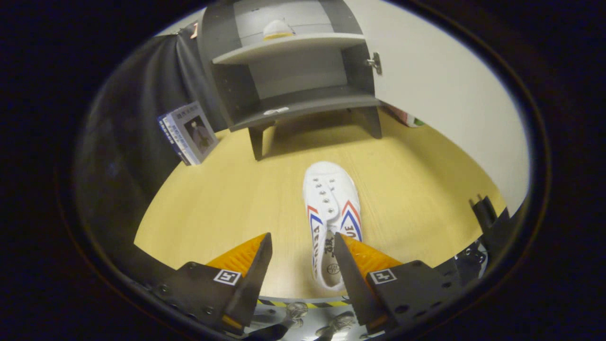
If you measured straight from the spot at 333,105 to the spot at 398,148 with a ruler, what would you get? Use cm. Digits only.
20.5

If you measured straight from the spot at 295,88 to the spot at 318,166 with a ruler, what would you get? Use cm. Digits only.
37.9

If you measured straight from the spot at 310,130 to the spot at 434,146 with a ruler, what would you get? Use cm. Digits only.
39.2

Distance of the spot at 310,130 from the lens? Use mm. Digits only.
479

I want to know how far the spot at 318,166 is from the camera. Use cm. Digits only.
28.0

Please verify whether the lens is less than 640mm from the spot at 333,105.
Yes.

